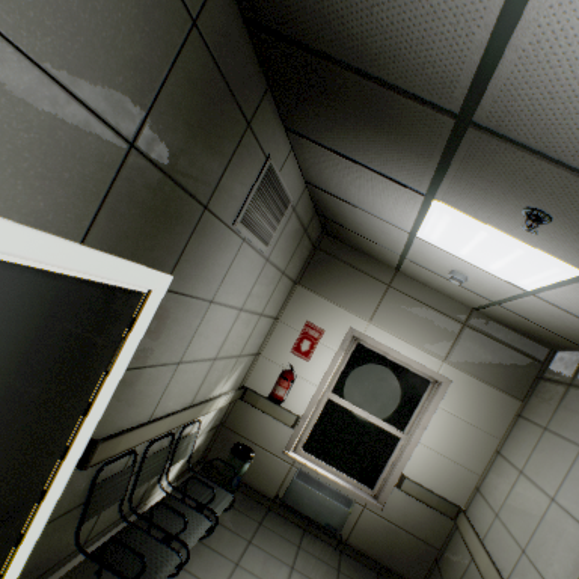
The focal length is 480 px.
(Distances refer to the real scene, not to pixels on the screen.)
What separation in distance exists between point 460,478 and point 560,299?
2.96 meters

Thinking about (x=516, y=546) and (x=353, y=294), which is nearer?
(x=516, y=546)

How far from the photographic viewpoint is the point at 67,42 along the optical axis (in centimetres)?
137

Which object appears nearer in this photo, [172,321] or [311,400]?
[172,321]

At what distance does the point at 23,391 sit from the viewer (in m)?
1.86

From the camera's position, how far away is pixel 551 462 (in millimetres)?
4055

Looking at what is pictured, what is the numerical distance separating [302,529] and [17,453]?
4.42 metres

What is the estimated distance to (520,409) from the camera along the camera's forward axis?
5361 mm

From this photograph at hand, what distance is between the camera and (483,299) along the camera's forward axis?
4747mm

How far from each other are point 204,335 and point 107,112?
2.18 metres

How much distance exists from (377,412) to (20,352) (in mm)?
4763

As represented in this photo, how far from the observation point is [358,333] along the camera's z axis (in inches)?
228

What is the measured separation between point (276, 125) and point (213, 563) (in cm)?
363

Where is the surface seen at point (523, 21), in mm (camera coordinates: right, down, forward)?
(610, -686, 1294)

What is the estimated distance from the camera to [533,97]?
1.55 meters

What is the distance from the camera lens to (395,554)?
5.44m

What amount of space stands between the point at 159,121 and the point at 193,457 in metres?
4.29

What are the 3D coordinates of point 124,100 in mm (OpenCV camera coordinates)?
(-542, -615, 1675)

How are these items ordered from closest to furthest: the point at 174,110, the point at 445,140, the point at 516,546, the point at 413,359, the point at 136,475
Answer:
1. the point at 174,110
2. the point at 445,140
3. the point at 136,475
4. the point at 516,546
5. the point at 413,359

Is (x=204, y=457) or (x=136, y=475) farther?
(x=204, y=457)

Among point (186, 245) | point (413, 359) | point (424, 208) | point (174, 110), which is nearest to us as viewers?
point (174, 110)

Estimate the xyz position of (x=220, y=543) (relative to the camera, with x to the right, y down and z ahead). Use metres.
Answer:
(-0.66, 2.46, 4.47)

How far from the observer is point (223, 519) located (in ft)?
16.2
